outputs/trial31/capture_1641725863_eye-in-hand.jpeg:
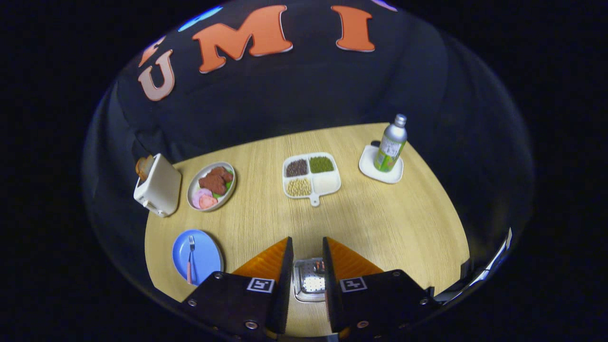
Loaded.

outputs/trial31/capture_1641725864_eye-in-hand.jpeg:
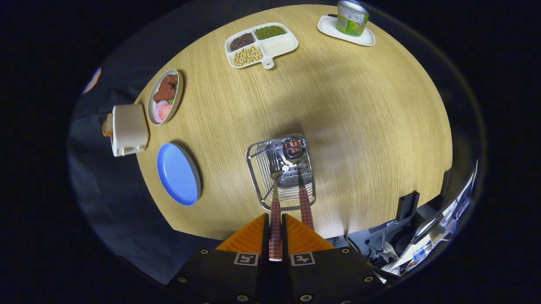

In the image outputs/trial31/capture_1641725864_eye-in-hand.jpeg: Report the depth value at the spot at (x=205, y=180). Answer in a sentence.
The depth is 34.3 cm.

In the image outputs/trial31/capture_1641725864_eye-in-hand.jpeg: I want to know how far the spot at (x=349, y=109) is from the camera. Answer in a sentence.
It's 22.3 cm away.

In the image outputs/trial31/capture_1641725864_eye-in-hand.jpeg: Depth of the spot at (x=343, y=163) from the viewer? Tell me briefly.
24.8 cm, roughly.

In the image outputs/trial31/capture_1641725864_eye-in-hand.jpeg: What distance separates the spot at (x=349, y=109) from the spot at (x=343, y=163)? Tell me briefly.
Around 11.8 cm, point to point.

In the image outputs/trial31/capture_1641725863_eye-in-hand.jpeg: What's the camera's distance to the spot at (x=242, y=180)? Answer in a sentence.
The depth is 46.7 cm.

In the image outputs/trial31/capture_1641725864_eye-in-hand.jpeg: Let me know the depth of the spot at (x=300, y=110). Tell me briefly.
Maybe 25.0 cm.

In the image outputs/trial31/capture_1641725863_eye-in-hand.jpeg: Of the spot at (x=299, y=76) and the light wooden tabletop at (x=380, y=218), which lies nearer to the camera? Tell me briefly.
Looks like the light wooden tabletop at (x=380, y=218).

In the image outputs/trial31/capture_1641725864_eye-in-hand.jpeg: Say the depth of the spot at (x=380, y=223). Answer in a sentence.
That's 23.9 cm.

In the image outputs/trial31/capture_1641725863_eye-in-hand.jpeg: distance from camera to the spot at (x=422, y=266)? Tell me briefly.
Roughly 23.4 cm from the viewpoint.

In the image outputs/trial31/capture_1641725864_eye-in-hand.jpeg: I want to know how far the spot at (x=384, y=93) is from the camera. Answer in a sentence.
It's about 19.0 cm away.

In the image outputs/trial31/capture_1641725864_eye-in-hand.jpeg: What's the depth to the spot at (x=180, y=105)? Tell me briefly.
Roughly 32.8 cm from the viewpoint.

